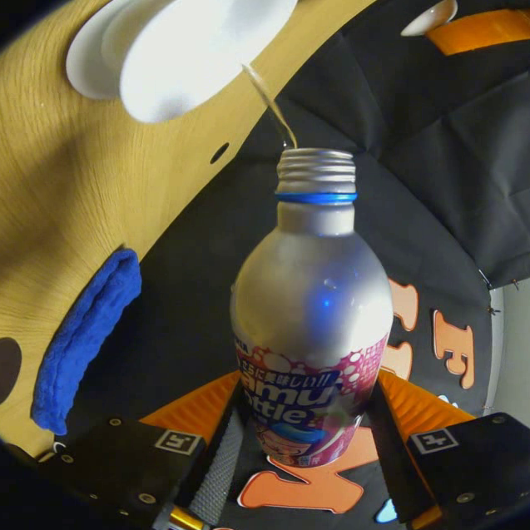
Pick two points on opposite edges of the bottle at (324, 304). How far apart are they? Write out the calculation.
Real size ≈ 5.5 cm
Endpoints: (232, 317), (390, 295)
Apparent size = √((390 - 232)² + (317 - 295)²) = 160 px
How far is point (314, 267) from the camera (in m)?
0.081
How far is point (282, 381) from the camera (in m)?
0.083
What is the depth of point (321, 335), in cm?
7.7
